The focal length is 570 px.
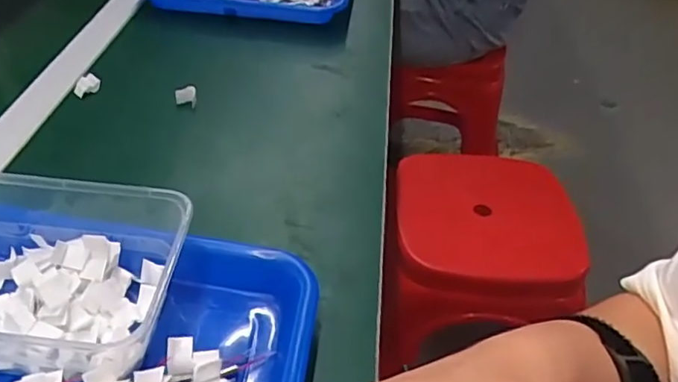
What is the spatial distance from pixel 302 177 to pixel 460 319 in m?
0.451

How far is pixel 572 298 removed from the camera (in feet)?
2.666

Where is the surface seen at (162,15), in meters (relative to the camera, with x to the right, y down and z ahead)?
(-0.207, -0.205, 0.635)

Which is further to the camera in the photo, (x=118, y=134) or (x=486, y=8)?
(x=486, y=8)

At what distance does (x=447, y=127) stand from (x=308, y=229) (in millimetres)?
1371

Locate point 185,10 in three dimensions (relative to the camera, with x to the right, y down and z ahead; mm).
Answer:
(-180, -211, 637)

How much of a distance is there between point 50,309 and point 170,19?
0.421m

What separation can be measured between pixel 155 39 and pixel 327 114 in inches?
8.56

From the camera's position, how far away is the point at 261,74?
55.6 centimetres

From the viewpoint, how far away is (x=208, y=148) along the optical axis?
0.487m

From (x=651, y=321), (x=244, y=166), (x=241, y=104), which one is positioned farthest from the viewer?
(x=241, y=104)

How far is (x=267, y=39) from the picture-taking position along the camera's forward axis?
59.5 centimetres

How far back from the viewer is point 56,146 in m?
0.470

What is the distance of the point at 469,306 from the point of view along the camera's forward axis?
804mm

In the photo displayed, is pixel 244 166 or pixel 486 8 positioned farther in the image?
pixel 486 8

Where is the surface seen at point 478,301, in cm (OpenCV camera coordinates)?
(18.5, 14.7, 80.2)

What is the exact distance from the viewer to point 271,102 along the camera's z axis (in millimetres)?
521

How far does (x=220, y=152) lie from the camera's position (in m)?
0.485

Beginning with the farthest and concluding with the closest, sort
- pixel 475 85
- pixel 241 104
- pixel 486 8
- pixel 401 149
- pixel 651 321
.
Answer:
pixel 401 149 > pixel 475 85 > pixel 486 8 > pixel 241 104 > pixel 651 321

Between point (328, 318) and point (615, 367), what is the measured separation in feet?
0.501

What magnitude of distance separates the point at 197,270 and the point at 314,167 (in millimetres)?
142

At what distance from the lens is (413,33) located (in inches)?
42.84

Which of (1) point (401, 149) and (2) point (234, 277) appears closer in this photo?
(2) point (234, 277)
